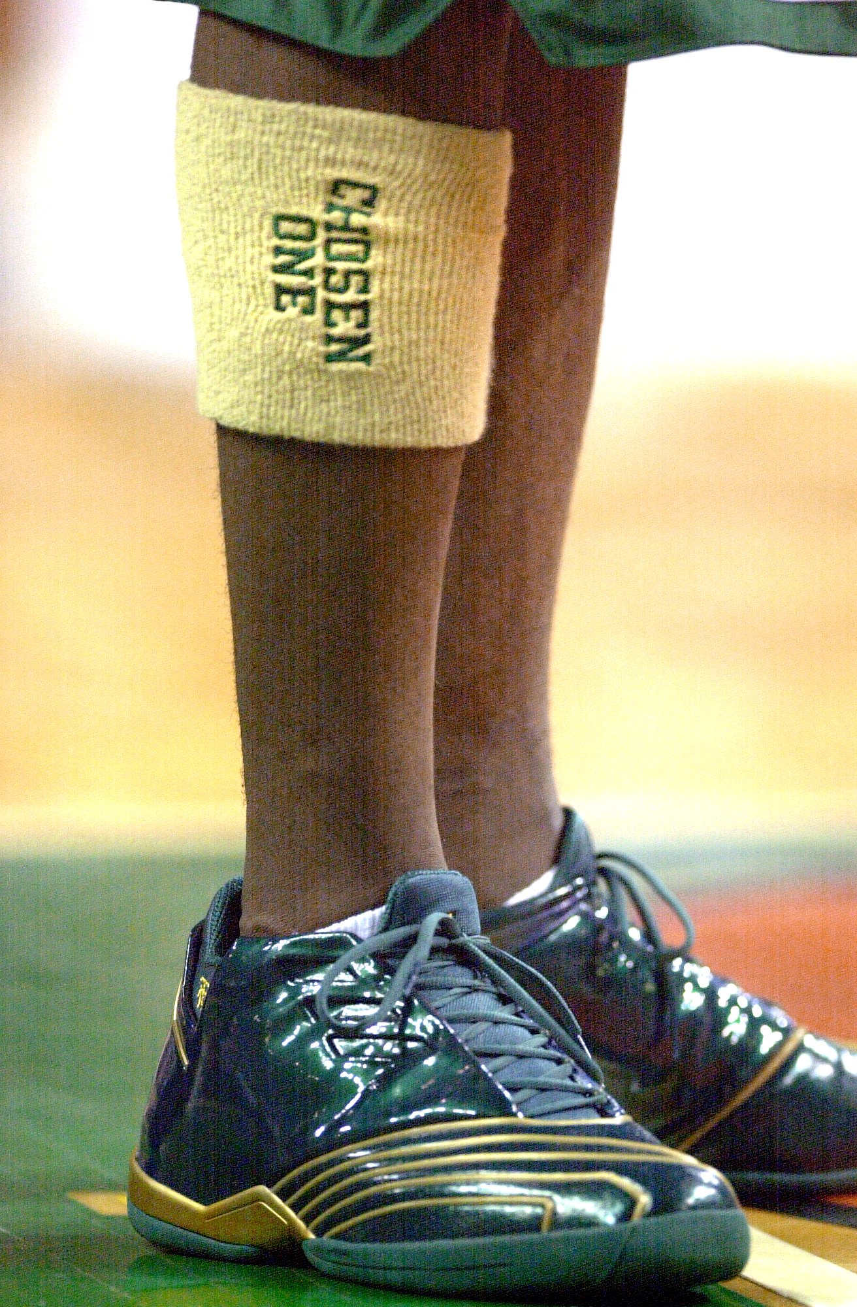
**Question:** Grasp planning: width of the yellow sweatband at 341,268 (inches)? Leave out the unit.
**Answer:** 6.6

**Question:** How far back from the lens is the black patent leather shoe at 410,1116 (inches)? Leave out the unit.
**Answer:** 44.6

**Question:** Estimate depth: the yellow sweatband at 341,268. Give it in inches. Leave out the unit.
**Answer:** 45.4

